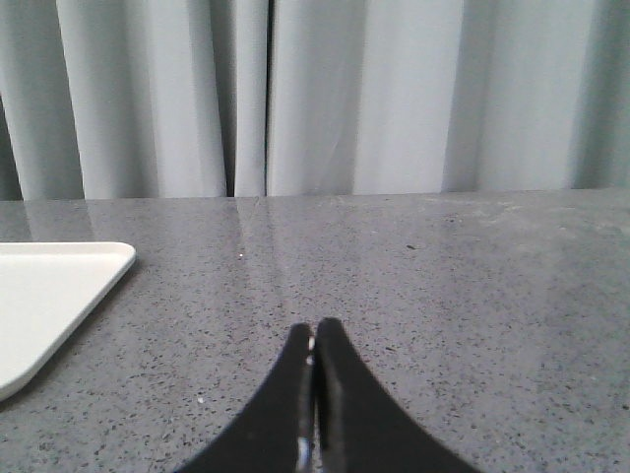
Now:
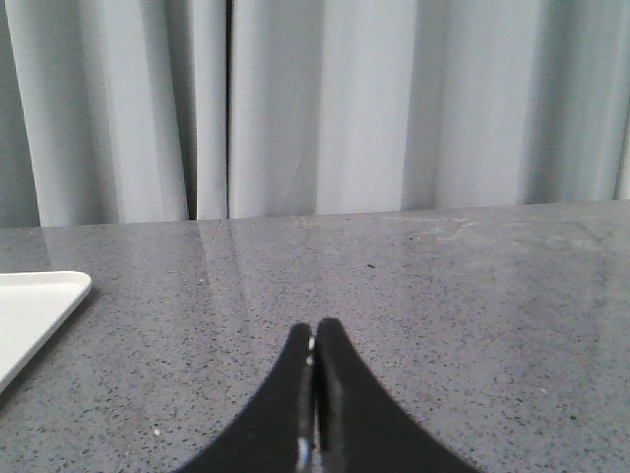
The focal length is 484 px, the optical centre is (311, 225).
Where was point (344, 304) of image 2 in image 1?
[383, 283]
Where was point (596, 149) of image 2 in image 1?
out of view
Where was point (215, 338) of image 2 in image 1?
[255, 312]
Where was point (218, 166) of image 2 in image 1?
[257, 143]
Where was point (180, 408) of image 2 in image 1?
[223, 378]
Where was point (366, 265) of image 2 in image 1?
[406, 246]
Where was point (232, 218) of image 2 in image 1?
[270, 195]
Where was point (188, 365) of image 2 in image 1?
[230, 336]
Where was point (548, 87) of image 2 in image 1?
[603, 66]
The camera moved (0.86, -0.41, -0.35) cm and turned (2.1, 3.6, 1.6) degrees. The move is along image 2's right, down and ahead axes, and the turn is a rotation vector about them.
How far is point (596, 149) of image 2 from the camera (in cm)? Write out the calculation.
Same point in image 1: out of view, so can't triangulate
Estimated depth ≈ 67.6 cm
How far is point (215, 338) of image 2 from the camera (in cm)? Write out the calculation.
Same point in image 1: (255, 312)
Lens distortion: small
With the camera's turn undone = (255, 312) rotated by (-2.1, -3.6, -1.6) degrees = (226, 333)
Parallax in x = 226 − 215 = 11 px
Pixels from centre = 226 − 311 = -85 px
Depth = (focal length × move right − pixels from centre × move ahead) / parallax = (484 × 0.86 − (-85) × (-0.35)) / 11 = (416.24 − 29.75) / 11 = 386.49 / 11 = 35.1 cm
